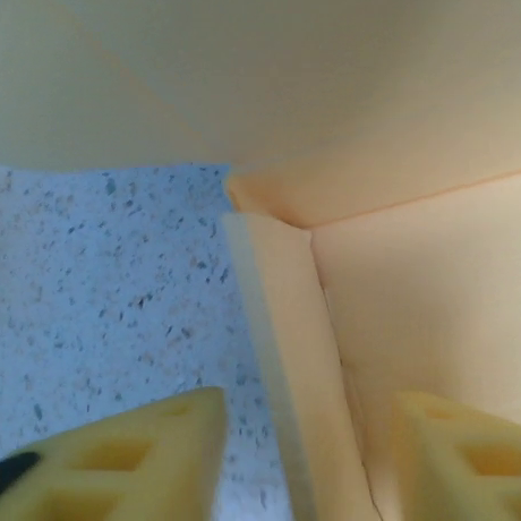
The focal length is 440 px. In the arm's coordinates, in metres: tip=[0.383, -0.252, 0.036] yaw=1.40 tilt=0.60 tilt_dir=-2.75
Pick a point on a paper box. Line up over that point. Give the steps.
Paper box: at (480, 229)
Spot straight below the gripper: (307, 410)
Error right in the image ~ 0.035 m
Error up in the image ~ 0.039 m
Image right, in the arm's axes = (cos(yaw), sin(yaw)) = (cos(1.40), sin(1.40)) = (0.170, 0.985)
Image up, in the arm's axes = (-sin(yaw), cos(yaw)) = (-0.985, 0.170)
Move = error right * image right + error up * image up = 0.035 * (0.170, 0.985) + 0.039 * (-0.985, 0.170) = (-0.032, 0.041) m
Goal = tip + move = (0.383, -0.252) + (-0.032, 0.041) = (0.351, -0.211) m
Distance to move = sqrt((-0.032)**2 + 0.041**2) = 0.052 m
Lined up already (within 0.02 m)? 0.052 >= 0.02, so no
